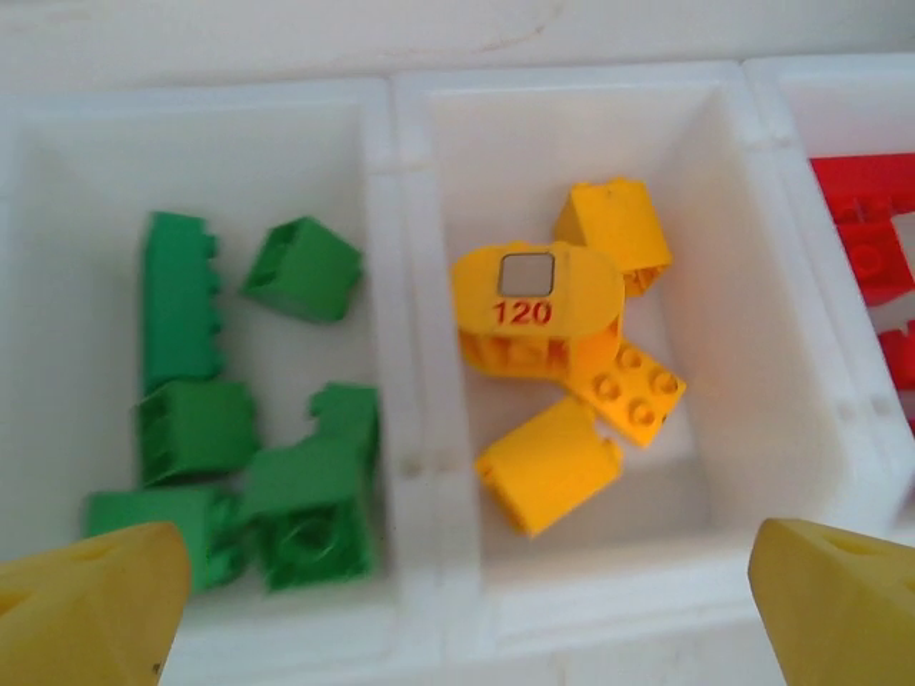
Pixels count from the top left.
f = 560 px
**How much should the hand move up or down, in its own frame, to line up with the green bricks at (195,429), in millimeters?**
It's 34 mm down.

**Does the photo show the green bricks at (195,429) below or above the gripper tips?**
The green bricks at (195,429) appears above the gripper tips in the photo.

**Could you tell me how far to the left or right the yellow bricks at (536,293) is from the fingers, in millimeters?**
It comes to 24 mm right.

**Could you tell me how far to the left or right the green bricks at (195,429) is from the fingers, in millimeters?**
It comes to 89 mm left.

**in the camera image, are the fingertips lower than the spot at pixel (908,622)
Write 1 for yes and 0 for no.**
0.

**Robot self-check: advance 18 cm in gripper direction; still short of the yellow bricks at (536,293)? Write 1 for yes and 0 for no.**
0

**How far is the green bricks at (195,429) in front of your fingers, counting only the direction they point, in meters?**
Around 0.085 m to go.

